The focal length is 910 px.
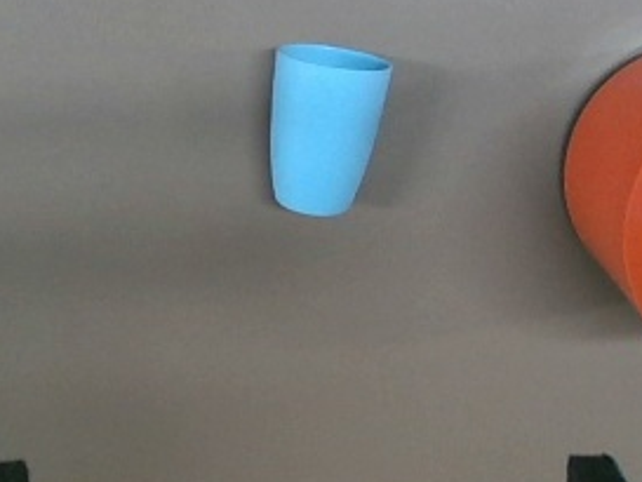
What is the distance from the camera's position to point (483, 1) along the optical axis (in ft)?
2.017

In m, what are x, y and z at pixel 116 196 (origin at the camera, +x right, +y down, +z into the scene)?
(-0.150, -0.034, 0.676)

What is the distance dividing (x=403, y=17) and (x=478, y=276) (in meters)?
0.197

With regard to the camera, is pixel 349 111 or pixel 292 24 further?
pixel 292 24

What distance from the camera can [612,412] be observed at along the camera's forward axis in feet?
2.282

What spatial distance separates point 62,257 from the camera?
2.274 feet

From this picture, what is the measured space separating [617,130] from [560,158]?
3.96 inches

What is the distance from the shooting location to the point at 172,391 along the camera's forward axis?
0.717 m

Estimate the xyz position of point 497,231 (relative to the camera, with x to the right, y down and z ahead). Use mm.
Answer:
(129, -8, 662)

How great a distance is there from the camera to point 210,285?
691mm

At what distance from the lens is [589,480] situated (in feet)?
0.459

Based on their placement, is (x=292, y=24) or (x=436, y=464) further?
(x=436, y=464)

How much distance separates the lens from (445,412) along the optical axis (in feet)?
2.314

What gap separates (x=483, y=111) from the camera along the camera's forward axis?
2.092 ft

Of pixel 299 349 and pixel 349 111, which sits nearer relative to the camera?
pixel 349 111

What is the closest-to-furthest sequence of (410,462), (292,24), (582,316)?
(292,24)
(582,316)
(410,462)

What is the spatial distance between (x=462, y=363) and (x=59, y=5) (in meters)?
0.393

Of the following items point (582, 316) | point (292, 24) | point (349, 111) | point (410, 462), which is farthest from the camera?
point (410, 462)

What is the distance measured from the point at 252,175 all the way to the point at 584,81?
0.246 meters

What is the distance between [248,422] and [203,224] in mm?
159

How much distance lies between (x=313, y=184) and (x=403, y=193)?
0.247 ft

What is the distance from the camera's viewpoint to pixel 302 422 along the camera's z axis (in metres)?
0.717

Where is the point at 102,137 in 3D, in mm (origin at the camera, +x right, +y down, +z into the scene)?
(-158, -76, 665)
